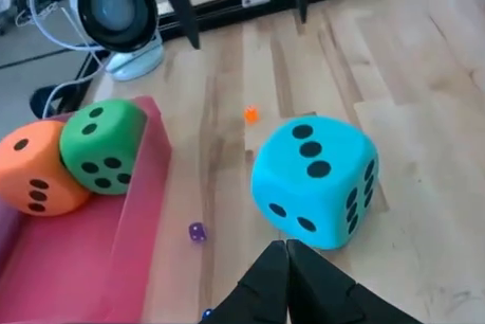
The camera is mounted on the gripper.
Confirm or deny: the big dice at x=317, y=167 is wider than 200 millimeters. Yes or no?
no
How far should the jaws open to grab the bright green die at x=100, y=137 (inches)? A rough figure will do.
3
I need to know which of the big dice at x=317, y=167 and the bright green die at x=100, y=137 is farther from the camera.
bright green die
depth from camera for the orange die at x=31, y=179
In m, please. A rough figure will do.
0.35
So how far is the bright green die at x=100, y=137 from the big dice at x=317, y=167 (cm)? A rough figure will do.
22
